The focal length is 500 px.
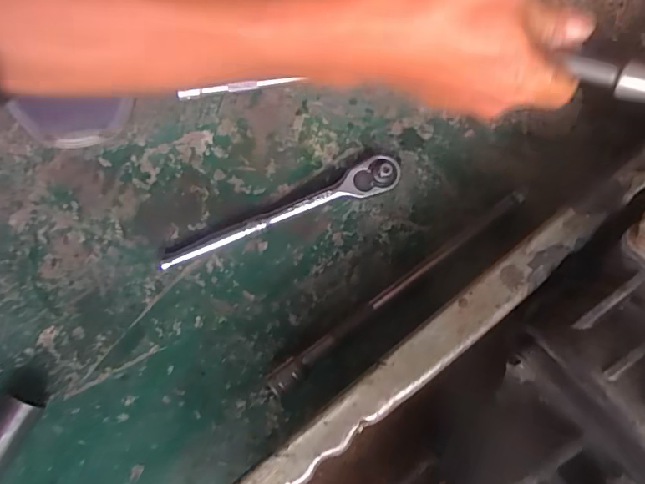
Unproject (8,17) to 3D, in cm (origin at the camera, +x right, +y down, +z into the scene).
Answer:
(-11.8, -8.5, 18.9)

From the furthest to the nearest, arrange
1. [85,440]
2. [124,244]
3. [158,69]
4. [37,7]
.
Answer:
[124,244] > [85,440] > [158,69] > [37,7]

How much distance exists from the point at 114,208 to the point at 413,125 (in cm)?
25.0

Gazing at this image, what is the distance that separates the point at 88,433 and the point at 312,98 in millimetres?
308

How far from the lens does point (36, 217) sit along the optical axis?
0.380 m

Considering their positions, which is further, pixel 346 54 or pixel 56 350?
pixel 56 350

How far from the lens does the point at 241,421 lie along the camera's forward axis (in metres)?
0.355

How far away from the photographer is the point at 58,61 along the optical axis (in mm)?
202

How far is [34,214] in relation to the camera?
0.381m

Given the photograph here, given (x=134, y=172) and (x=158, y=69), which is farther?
(x=134, y=172)

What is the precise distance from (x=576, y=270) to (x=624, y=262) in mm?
36

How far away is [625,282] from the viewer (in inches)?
10.25

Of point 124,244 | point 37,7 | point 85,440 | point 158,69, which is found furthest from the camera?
point 124,244

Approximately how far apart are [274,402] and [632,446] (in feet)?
0.723

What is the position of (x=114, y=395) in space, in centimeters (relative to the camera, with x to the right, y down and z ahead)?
(-14.8, 10.9, 35.5)

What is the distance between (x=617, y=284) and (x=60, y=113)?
0.371 m

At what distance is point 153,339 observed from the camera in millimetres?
367

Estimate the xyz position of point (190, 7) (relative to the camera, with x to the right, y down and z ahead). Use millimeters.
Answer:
(-58, -102, 218)

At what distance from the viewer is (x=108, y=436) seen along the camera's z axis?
348mm

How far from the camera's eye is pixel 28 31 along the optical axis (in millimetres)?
193

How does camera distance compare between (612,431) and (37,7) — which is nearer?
(37,7)

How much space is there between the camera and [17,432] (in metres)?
0.326

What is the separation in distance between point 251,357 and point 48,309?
5.93 inches
